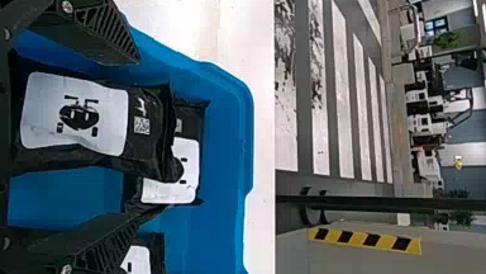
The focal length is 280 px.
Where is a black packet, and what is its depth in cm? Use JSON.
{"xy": [144, 160], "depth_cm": 22.9}
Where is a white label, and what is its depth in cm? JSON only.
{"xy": [76, 109], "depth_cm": 19.8}
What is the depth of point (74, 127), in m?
0.196
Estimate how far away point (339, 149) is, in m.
3.102
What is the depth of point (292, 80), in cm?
233.3
